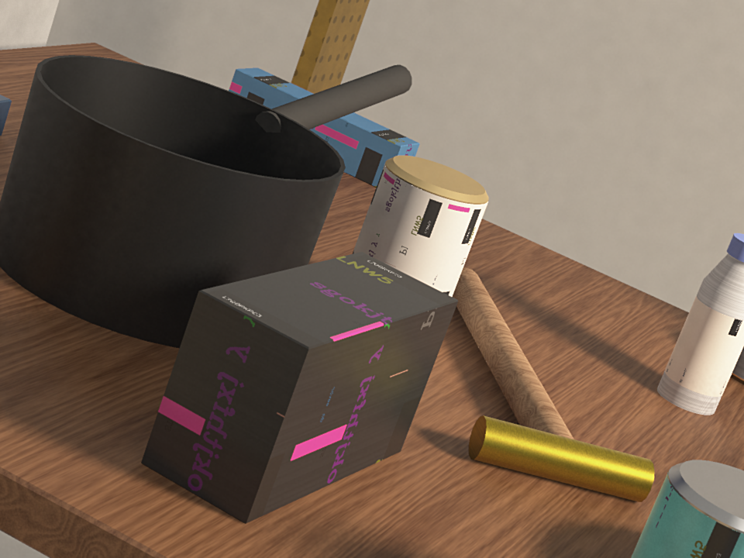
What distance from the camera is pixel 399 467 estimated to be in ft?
3.49

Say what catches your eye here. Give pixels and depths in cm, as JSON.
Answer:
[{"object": "pot", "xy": [158, 208], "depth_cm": 108.2}]

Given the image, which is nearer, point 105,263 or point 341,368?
point 341,368

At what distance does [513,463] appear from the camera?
110.7 centimetres

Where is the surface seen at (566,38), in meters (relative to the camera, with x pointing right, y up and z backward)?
(0.435, 0.539, -4.213)

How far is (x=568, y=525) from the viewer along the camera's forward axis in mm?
1070

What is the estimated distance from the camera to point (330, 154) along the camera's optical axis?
1210mm

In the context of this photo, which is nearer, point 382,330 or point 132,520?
point 132,520

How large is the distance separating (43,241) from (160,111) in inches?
7.19

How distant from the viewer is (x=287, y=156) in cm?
124.6

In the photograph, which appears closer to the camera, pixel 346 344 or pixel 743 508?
pixel 743 508

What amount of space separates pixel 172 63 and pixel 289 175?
3.42 m

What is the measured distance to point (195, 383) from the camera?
931 mm

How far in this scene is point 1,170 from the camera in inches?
51.91

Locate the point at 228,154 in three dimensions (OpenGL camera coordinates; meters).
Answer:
(-0.097, 0.084, -1.268)

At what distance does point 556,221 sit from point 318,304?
335.6cm

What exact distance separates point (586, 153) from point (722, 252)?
37.6cm

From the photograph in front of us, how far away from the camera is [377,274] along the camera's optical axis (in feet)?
3.44
